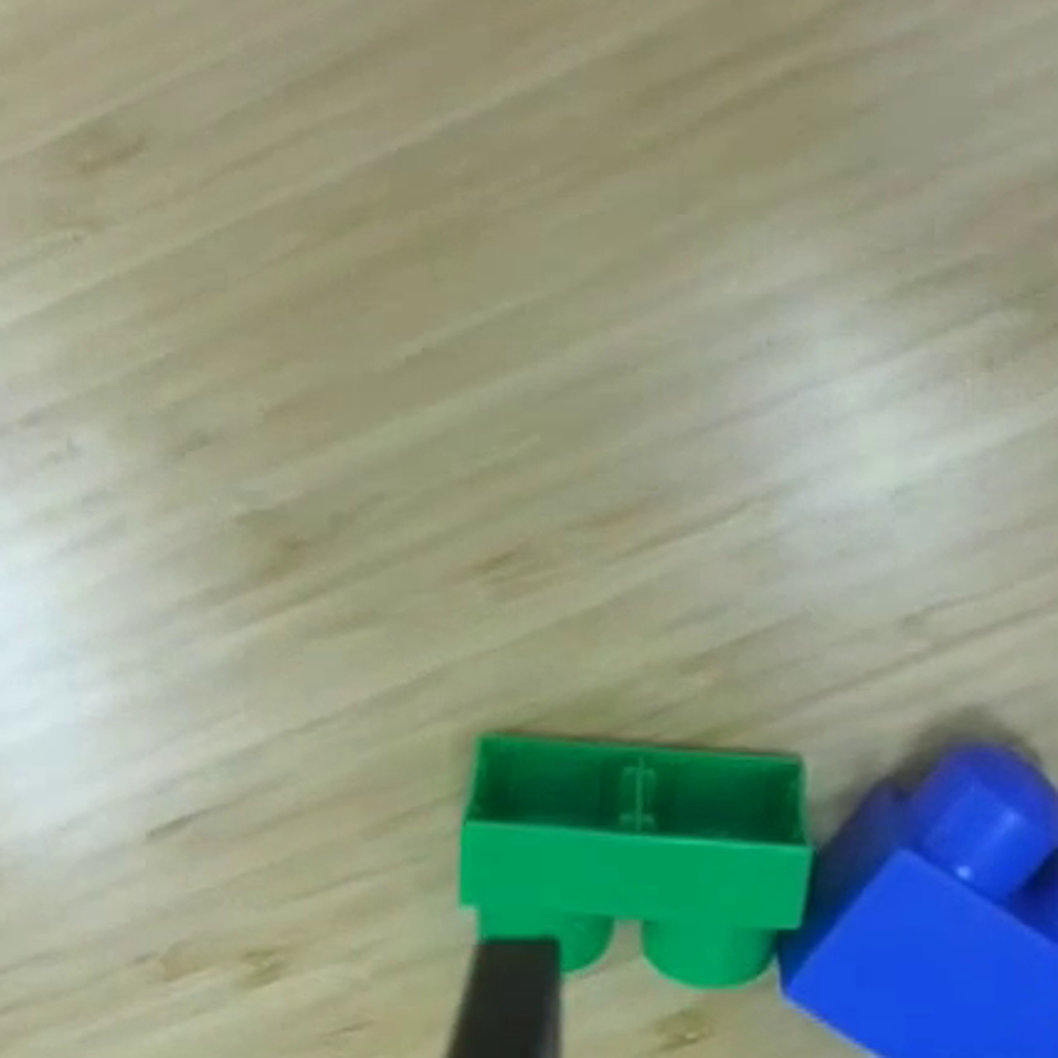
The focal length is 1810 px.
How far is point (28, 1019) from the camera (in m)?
0.364
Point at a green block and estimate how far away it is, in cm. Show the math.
Location: (622, 832)
Edges: (463, 849), (807, 876)
Span in the image = √((807 − 463)² + (876 − 849)²) = 345 px
Physical span ≈ 6.0 cm
Depth = focal length × physical span / span in the image = 1810 × 6.0 / 345 = 31.5 cm
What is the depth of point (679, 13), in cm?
29.1
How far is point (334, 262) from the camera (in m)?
0.305
